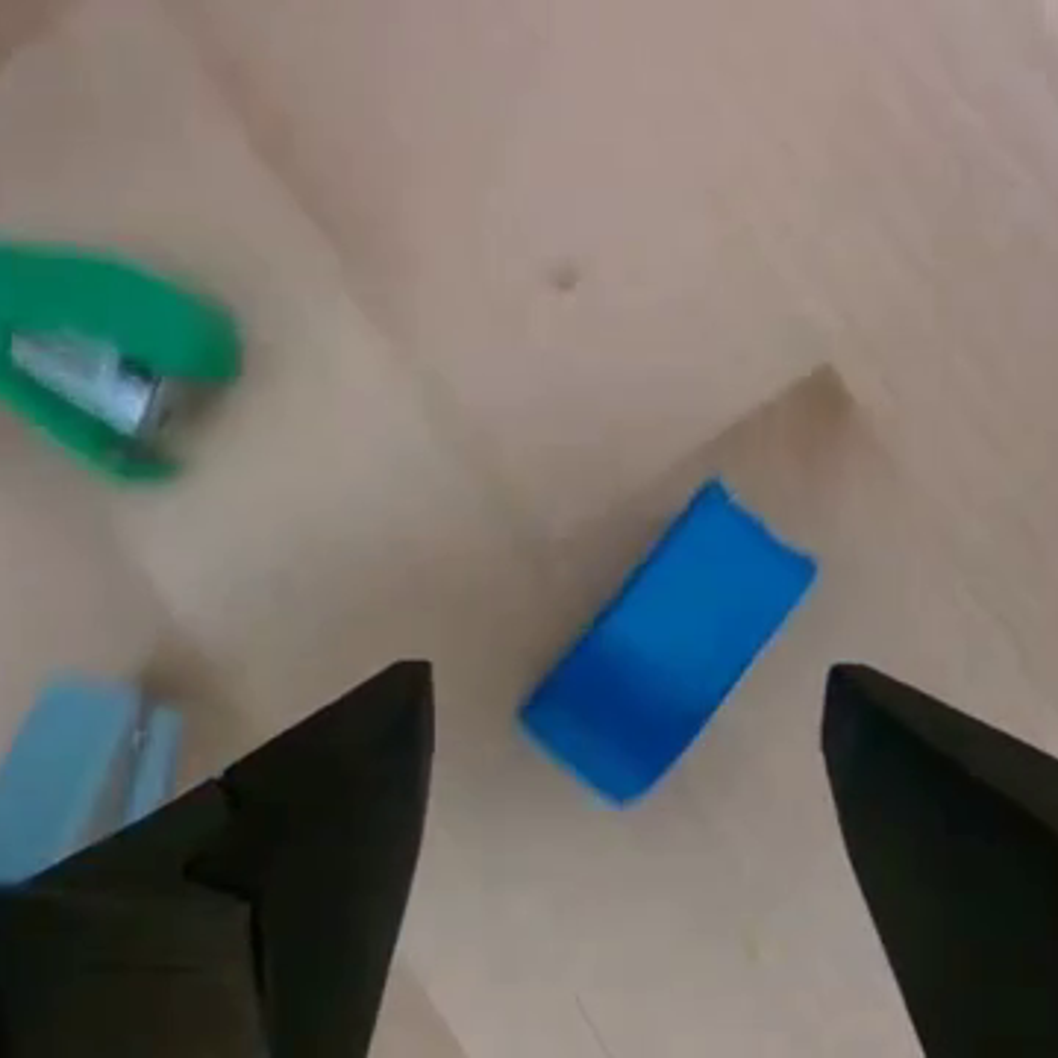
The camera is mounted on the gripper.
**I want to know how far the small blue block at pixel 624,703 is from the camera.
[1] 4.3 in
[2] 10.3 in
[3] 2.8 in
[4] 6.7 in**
[1]

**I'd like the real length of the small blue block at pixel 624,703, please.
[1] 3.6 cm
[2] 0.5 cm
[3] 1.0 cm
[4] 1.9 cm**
[1]

